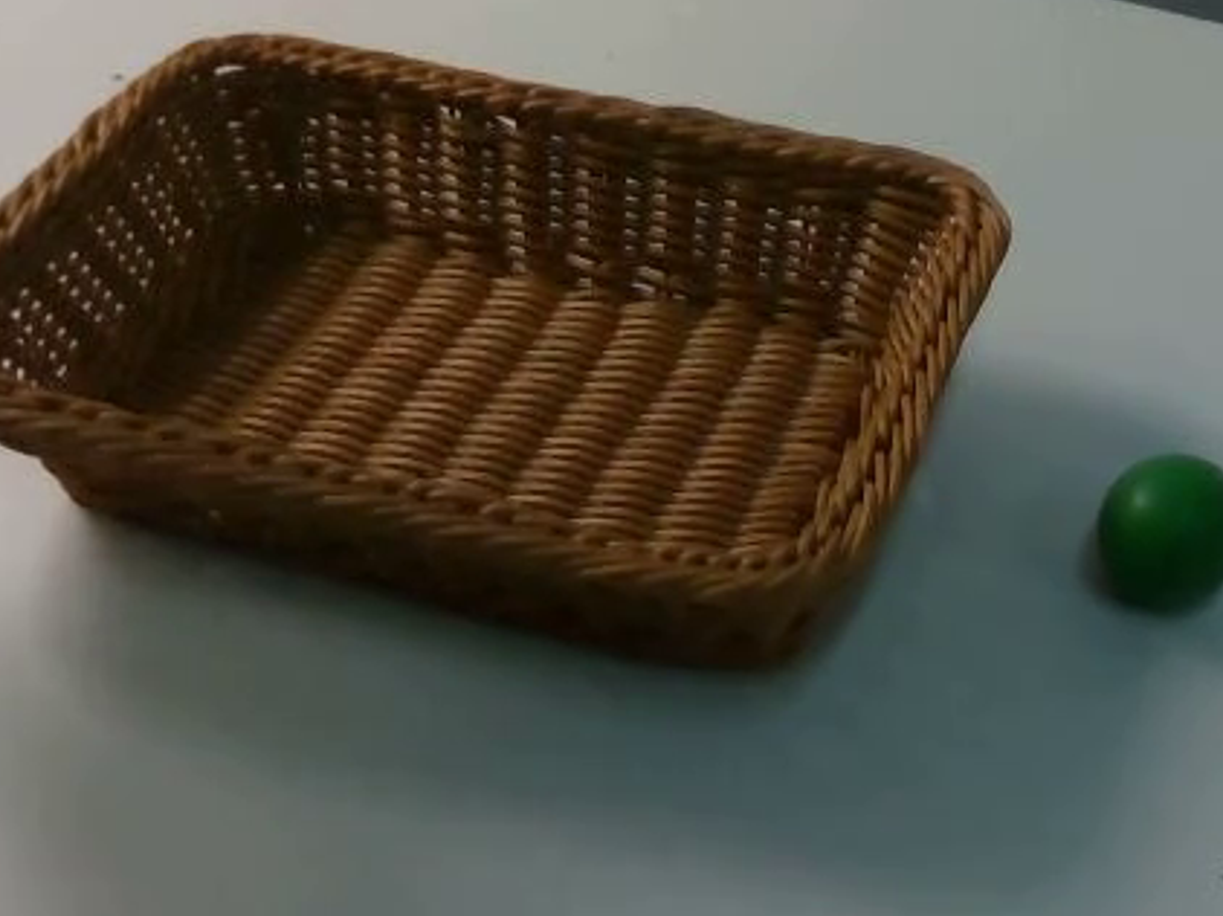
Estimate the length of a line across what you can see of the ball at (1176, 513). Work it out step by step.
Physical size ≈ 4.7 cm
Endpoints: (1150, 615), (1191, 455)
Size in the image = √((1191 − 1150)² + (615 − 455)²) = 165 px
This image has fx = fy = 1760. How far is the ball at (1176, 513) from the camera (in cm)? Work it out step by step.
Depth = focal length × physical size ÷ size in the image = 1760 × 4.7 ÷ 165 = 50.1 cm
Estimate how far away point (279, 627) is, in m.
0.514
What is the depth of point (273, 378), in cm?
57.9
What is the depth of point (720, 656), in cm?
49.7
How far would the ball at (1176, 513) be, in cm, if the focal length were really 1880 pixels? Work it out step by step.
Depth = focal length × physical size ÷ size in the image = 1880 × 4.7 ÷ 165 = 53.6 cm
